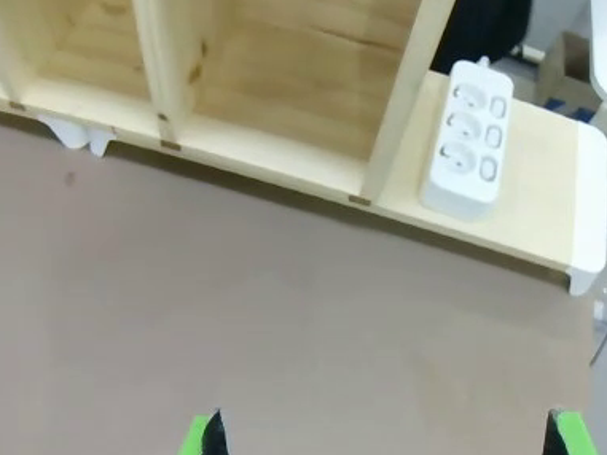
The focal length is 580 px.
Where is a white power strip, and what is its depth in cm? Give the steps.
Pixel: (467, 158)
Edges: (438, 130), (503, 146)
Size in pixels = sqrt((503 - 438)^2 + (146 - 130)^2) = 67 px
True size ≈ 6.8 cm
Depth = focal length * true size / size in pixels = 580 * 6.8 / 67 = 58.9 cm
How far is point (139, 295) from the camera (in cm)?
52.3
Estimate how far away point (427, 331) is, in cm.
56.3
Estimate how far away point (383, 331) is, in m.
0.555
